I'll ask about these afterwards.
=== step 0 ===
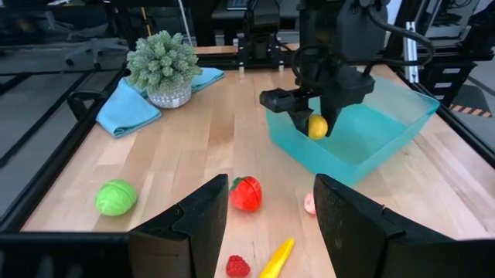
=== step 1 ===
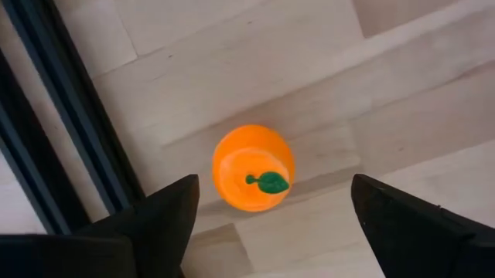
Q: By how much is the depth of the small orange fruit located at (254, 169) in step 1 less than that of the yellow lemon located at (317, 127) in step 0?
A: 0.280 m
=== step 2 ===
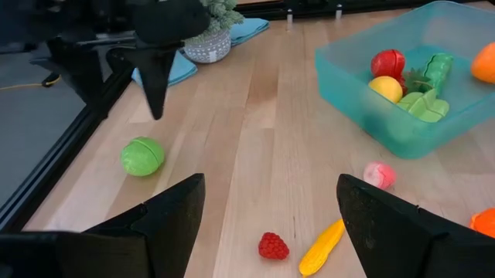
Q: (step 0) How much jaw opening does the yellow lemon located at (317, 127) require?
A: 0.032 m
